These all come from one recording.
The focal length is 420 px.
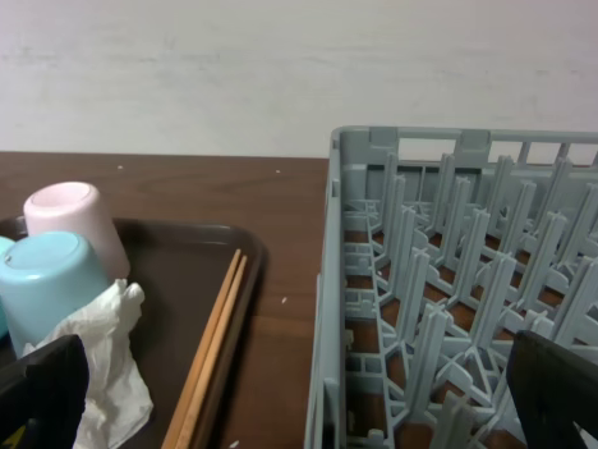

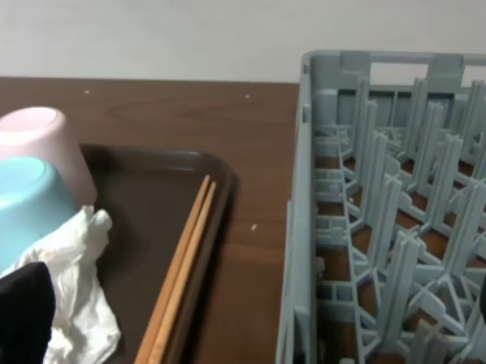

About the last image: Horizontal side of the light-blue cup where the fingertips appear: right
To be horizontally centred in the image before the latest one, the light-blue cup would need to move right.
